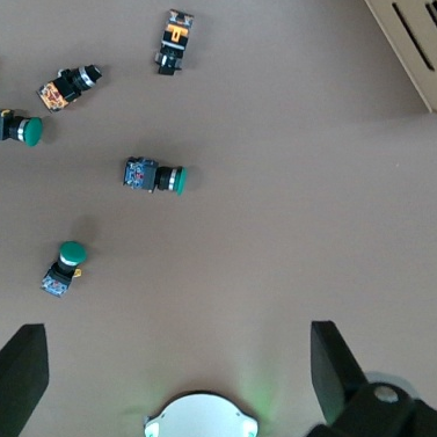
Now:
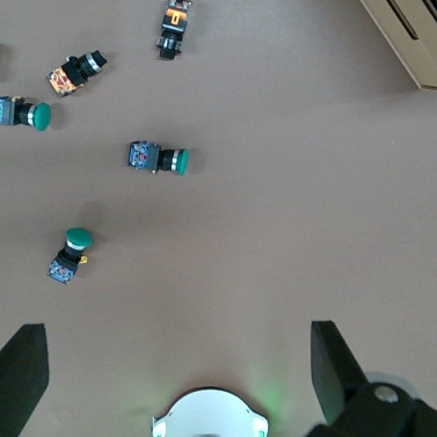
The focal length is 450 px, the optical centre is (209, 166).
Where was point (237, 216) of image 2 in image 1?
[234, 233]
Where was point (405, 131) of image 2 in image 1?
[411, 154]
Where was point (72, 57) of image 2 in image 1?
[64, 71]
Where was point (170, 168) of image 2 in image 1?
[168, 188]
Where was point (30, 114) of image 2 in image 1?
[20, 129]
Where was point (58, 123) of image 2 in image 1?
[49, 137]
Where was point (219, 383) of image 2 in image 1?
[211, 387]
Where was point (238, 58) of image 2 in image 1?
[241, 75]
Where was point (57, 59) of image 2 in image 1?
[48, 71]
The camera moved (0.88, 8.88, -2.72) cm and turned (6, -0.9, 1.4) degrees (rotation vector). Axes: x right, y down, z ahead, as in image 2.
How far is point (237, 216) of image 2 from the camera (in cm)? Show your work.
In image 1: (234, 233)
Lens distortion: small
With the camera's turn undone = (234, 233) rotated by (-6, 0.9, -1.4) degrees = (244, 281)
Parallax in y = 281 - 216 = 65 px
Pixels from centre = 281 - 166 = 115 px
Depth = (focal length * move down - pixels from centre * move ahead) / parallax = (450 * 8.88 - 115 * (-2.72)) / 65 = (3996 - (-312.8)) / 65 = 4308.8 / 65 = 66.3 cm
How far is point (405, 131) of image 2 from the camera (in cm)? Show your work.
In image 1: (411, 154)
Lens distortion: small
With the camera's turn undone = (411, 154) rotated by (-6, 0.9, -1.4) degrees = (420, 196)
Parallax in y = 196 - 131 = 65 px
Pixels from centre = 196 - 166 = 30 px
Depth = (focal length * move down - pixels from centre * move ahead) / parallax = (450 * 8.88 - 30 * (-2.72)) / 65 = (3996 - (-81.6)) / 65 = 4077.6 / 65 = 62.7 cm
